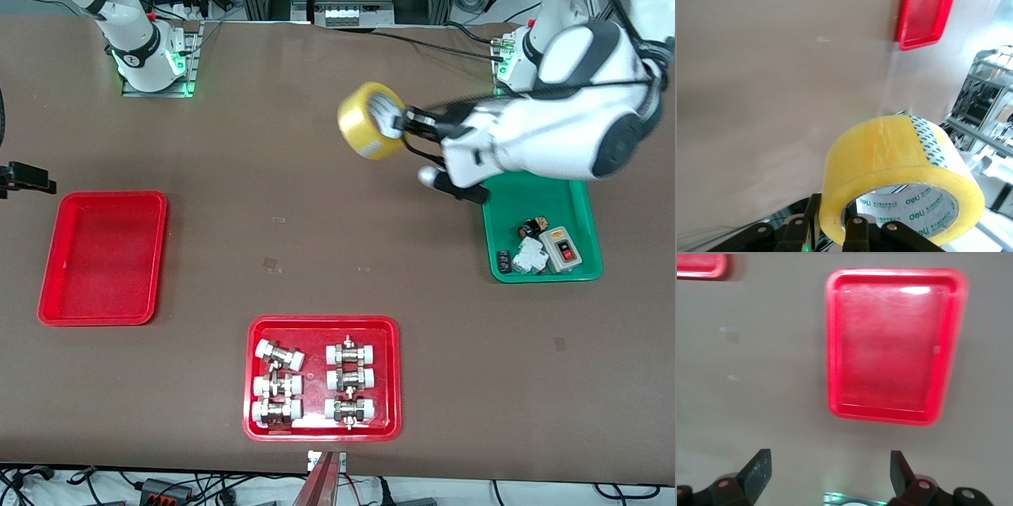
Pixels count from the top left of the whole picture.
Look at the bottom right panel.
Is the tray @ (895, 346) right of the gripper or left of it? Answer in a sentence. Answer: The side of the gripper that the tray @ (895, 346) is on is the right.
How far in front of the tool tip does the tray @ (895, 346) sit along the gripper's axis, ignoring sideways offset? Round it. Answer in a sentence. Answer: Only counting the approach direction, the tray @ (895, 346) is forward of the fingertip plane by 31 centimetres.
